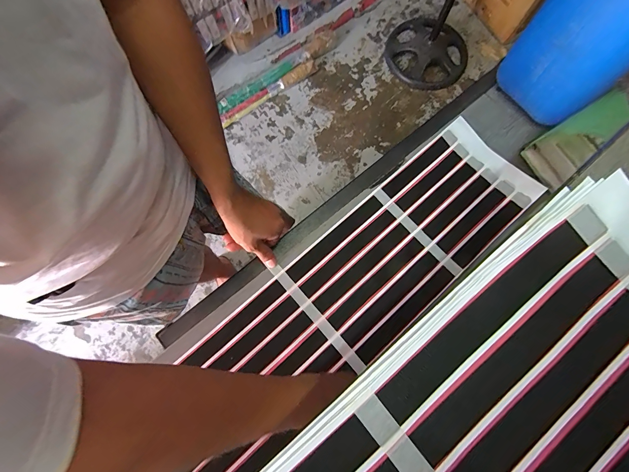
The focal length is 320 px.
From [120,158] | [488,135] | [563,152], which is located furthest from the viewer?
[488,135]

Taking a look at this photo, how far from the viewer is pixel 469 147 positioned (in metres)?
0.625

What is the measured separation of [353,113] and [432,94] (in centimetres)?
41.5

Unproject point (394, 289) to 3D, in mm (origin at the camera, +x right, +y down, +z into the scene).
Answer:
(140, 92, 556)

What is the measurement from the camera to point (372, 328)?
1.758ft

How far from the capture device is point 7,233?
243 mm

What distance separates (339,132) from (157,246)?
1.236 meters

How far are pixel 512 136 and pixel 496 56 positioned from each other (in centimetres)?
137.7

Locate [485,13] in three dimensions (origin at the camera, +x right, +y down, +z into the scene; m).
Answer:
(0.894, -1.161, 1.674)

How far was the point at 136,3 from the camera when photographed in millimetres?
310

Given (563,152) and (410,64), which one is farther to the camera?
(410,64)

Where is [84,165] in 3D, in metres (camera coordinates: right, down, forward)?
(-0.192, -0.059, 0.268)

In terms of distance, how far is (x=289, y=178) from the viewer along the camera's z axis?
4.828 ft

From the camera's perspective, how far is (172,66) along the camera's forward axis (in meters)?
0.351

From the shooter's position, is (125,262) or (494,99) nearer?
(125,262)

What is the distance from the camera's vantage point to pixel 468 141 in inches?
24.63

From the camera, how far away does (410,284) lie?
1.827 ft

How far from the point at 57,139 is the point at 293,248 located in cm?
37.6

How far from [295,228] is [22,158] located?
16.12 inches

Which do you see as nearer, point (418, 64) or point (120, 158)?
point (120, 158)

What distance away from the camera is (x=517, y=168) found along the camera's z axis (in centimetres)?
60.4

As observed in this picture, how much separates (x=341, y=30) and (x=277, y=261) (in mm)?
1654

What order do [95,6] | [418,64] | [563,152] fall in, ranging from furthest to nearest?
[418,64] > [563,152] > [95,6]
